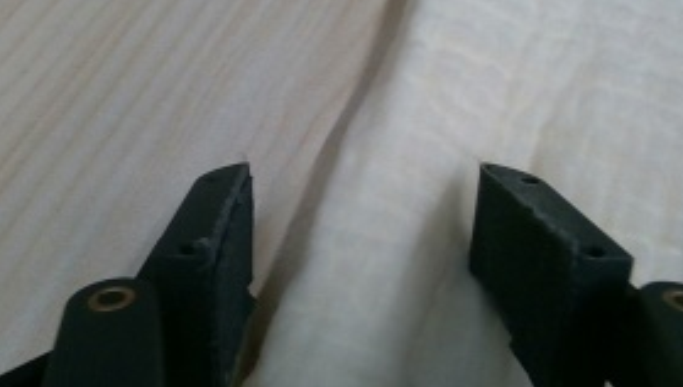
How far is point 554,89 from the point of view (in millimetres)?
128

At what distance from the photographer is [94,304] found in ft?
0.202

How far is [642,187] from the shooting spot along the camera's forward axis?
0.123 m

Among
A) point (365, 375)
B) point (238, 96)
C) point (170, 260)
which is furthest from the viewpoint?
point (238, 96)

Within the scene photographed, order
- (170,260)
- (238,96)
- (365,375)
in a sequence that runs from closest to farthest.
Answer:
(170,260) → (365,375) → (238,96)

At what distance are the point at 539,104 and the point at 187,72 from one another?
84mm

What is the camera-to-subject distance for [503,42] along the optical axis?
0.130 m

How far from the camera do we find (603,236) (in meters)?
0.072

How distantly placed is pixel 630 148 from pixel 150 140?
11.1 centimetres

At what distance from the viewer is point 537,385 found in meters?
0.076

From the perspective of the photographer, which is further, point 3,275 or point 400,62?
point 400,62

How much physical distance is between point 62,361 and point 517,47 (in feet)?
0.387

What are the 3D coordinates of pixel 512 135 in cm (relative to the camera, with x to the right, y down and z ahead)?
(3.8, -1.3, 12.0)

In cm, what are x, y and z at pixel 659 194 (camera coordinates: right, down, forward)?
(7.2, 0.0, 12.4)

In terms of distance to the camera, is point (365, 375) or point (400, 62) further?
point (400, 62)

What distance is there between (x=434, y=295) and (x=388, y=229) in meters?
0.018

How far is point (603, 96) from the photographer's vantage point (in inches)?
5.04

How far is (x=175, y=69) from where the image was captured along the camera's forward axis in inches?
4.90

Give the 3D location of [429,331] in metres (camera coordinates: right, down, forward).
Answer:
(0.016, 0.026, 0.102)

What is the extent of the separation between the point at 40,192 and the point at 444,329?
88mm

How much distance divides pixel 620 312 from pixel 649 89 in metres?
0.083

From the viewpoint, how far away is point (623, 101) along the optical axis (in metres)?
0.128
